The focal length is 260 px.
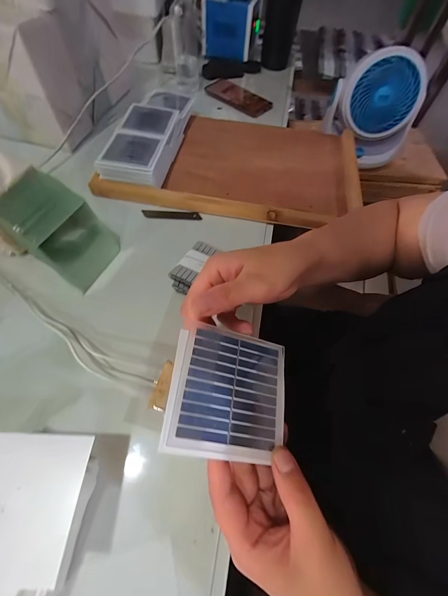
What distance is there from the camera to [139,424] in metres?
0.303

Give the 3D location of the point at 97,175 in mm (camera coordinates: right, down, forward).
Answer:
(-221, -214, 460)

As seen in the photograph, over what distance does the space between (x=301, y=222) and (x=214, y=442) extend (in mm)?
379

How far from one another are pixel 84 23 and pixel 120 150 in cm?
25.5

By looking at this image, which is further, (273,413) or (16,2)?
(16,2)

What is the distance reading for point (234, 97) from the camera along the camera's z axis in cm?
65.9

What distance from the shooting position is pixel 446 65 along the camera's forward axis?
31.91 inches

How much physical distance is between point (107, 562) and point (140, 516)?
0.041 m

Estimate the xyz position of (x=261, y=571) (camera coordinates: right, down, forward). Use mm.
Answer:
(24, 174, 168)

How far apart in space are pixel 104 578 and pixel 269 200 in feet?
1.791

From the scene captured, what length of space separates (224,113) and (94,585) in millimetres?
826

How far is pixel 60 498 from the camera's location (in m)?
0.214

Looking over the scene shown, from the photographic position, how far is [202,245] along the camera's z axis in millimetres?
402

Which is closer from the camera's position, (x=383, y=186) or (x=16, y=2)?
(x=16, y=2)

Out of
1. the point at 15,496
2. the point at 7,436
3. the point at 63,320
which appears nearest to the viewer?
the point at 15,496

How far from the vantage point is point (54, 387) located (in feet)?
1.023

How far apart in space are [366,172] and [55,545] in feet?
3.418

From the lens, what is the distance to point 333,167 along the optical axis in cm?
56.3

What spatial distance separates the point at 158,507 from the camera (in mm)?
269

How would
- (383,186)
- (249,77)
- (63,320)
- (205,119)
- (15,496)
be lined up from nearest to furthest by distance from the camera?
(15,496)
(63,320)
(205,119)
(249,77)
(383,186)

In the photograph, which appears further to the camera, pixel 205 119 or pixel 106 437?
pixel 205 119

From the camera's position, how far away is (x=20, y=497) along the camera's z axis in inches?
8.24

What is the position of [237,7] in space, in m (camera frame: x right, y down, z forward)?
(0.035, -0.741, 0.673)
